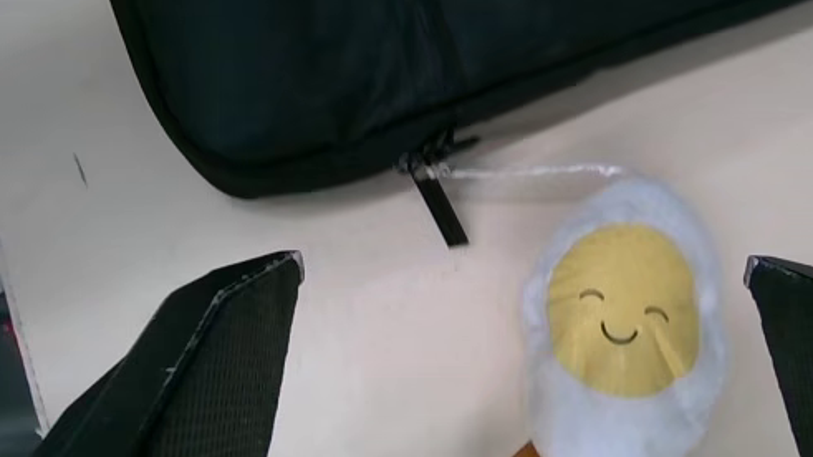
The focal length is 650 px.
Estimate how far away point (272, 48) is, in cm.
19.9
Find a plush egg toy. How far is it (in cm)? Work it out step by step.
Pixel: (623, 292)
Opposite edges: (528, 366), (707, 421)
Size in pixels = sqrt((707 - 528)^2 + (421 - 366)^2) = 187 px
Actual size: about 4.8 cm
Distance = focal length * actual size / size in pixels = 650 * 4.8 / 187 = 16.7 cm
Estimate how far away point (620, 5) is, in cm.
20.2
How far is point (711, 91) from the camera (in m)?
0.235
